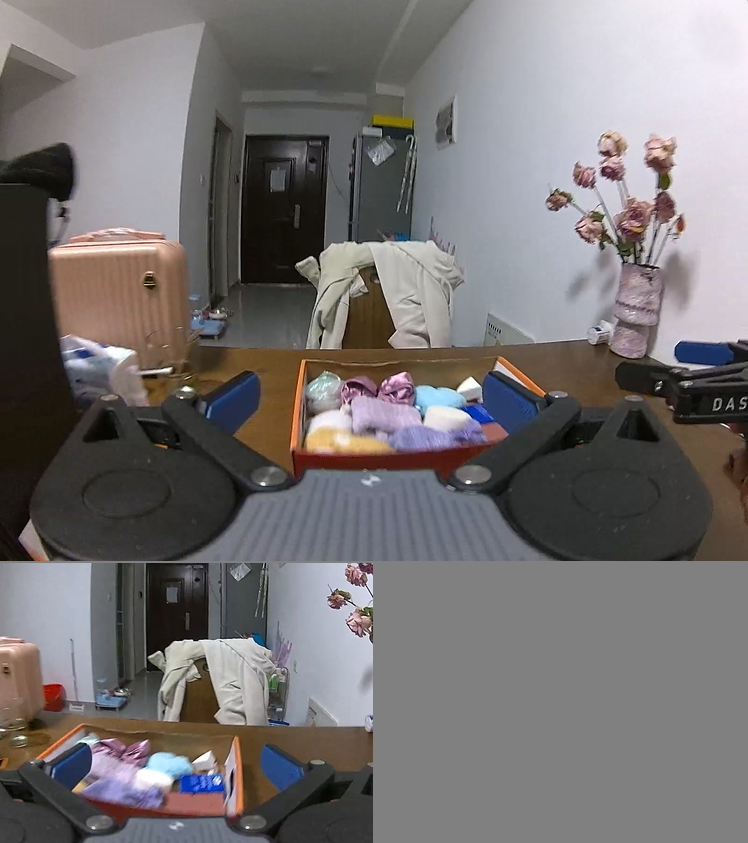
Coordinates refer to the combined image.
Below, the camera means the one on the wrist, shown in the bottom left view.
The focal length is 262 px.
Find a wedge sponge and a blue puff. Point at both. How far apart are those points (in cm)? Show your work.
Wedge sponge: at (204, 759), depth ≈ 49.3 cm
Blue puff: at (169, 763), depth ≈ 46.6 cm
Gap in the image plane ≈ 6.7 cm
Depth gap = 49.3 - 46.6 = 2.7 cm
Straight-line distance = √(gap in the image plane² + depth gap²) = √(6.7² + 2.7²) = 7.2 cm
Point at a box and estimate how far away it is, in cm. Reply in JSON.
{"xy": [198, 803], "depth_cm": 35.3}
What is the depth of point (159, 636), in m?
4.998
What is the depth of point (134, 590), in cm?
432.8
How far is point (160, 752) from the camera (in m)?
0.503
